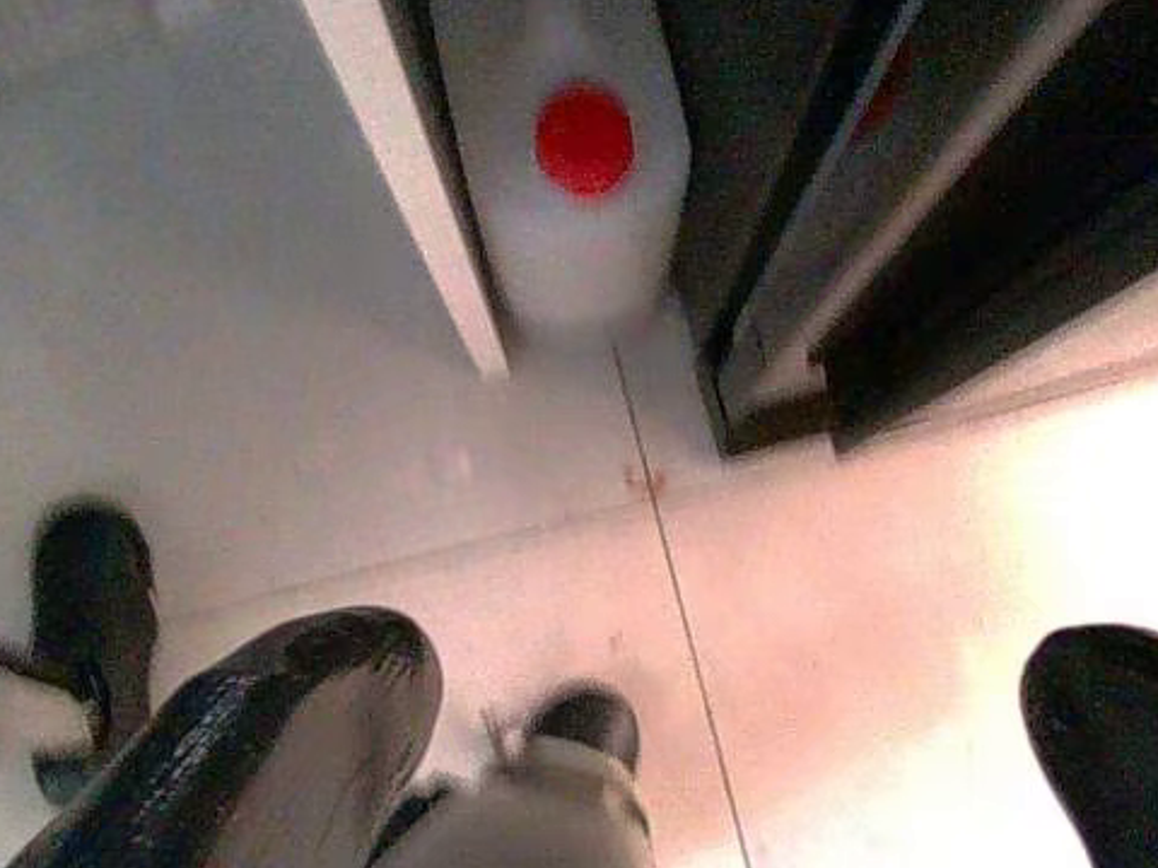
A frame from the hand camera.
Operator: Could a parallel gripper set to 3 inches close around the red cap?
Robot: Yes
Operator: What's the distance to the red cap from the camera position in inches? Use a full sentence.
Robot: Along the camera's viewing axis, the red cap is 16 inches out.
